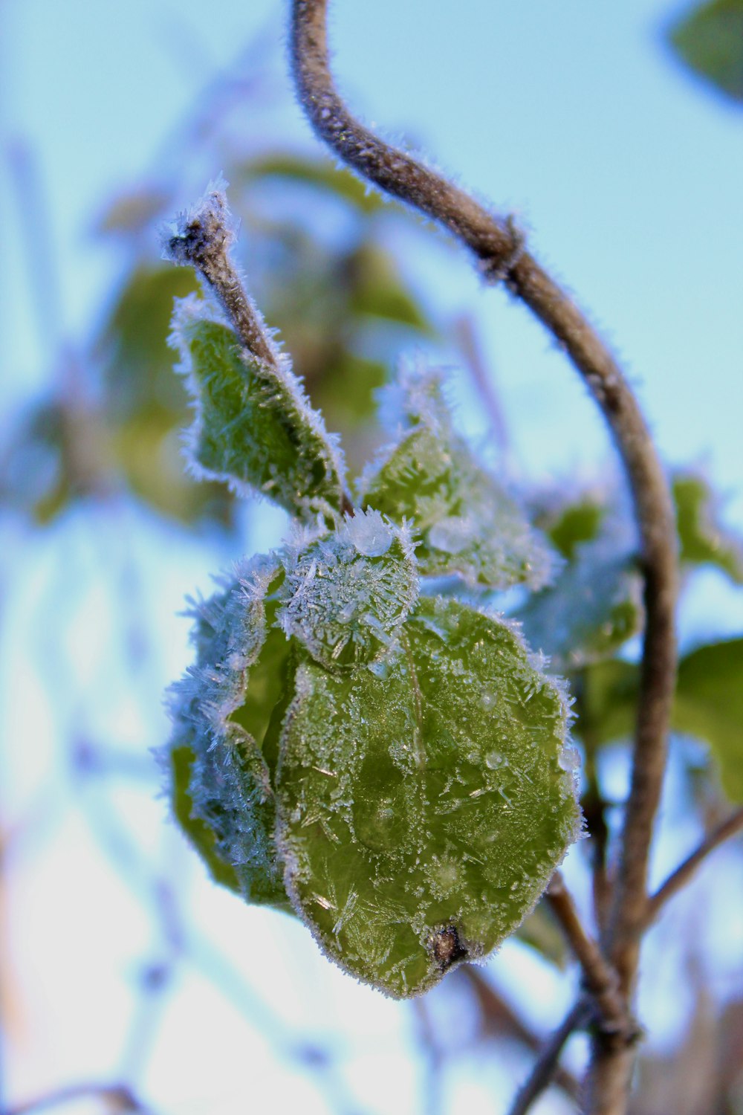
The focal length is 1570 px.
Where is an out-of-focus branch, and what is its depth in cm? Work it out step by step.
Position in the image: (591, 962)
Edges: (551, 878), (629, 1036)
Size in the image = √((629 - 551)² + (1036 - 878)²) = 176 px
Physical size ≈ 1.7 cm
Distance = focal length × physical size / size in the image = 1570 × 1.7 / 176 = 15.2 cm
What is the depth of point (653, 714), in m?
0.158
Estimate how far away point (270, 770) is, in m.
0.129
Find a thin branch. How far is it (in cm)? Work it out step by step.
Position in the image: (625, 430)
Edges: (321, 0), (625, 1101)
Size in the image = √((625 - 321)² + (1101 - 0)²) = 1142 px
Physical size ≈ 10.8 cm
Distance = focal length × physical size / size in the image = 1570 × 10.8 / 1142 = 14.8 cm
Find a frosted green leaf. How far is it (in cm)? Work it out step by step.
Position in the image: (423, 798)
Edges: (377, 986), (473, 611)
Size in the image = √((473 - 377)² + (986 - 611)²) = 387 px
Physical size ≈ 3.1 cm
Distance = focal length × physical size / size in the image = 1570 × 3.1 / 387 = 12.6 cm
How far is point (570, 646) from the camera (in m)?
0.170
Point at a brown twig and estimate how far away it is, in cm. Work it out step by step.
Position in the image: (218, 269)
Edges: (189, 211), (274, 372)
Size in the image = √((274 - 189)² + (372 - 211)²) = 182 px
Physical size ≈ 1.5 cm
Distance = focal length × physical size / size in the image = 1570 × 1.5 / 182 = 12.9 cm
